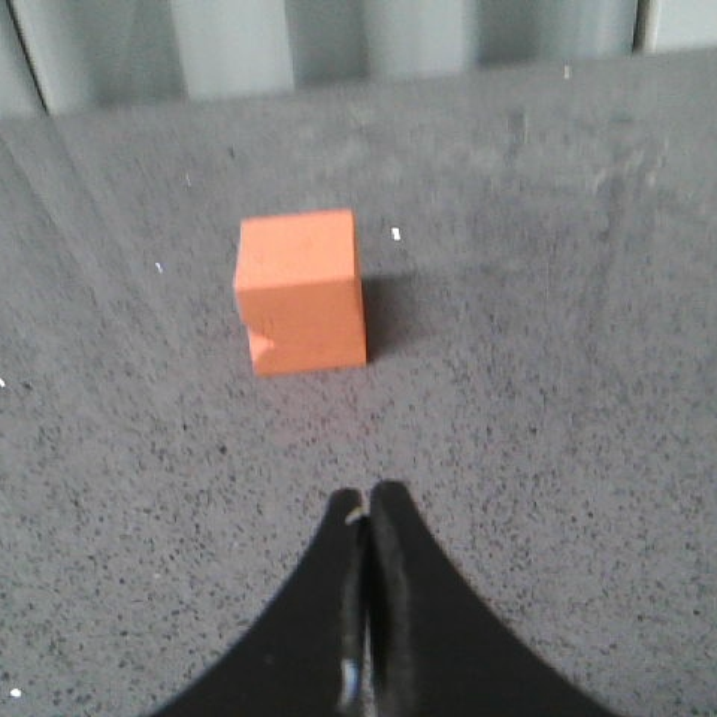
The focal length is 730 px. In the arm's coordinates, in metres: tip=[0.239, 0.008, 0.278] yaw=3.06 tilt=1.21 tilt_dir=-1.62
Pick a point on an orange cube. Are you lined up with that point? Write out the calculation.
Orange cube: at (299, 260)
Spot straight below the gripper: below the image
Gap right in the image ≈ -0.047 m
Gap up in the image ≈ 0.231 m
Image right, in the arm's axes = (cos(yaw), sin(yaw)) = (cos(3.06), sin(3.06)) = (-0.997, 0.082)
Image up, in the arm's axes = (-sin(yaw), cos(yaw)) = (-0.082, -0.997)
Move = gap right * image right + gap up * image up = -0.047 * (-0.997, 0.082) + 0.231 * (-0.082, -0.997) = (0.028, -0.234) m
New position = tip + move = (0.239, 0.008) + (0.028, -0.234) = (0.267, -0.226) m
Length of the move = sqrt(0.028^2 + (-0.234)^2) = 0.236 m
Lined up (within 0.02 m)? 0.236 >= 0.02, so no
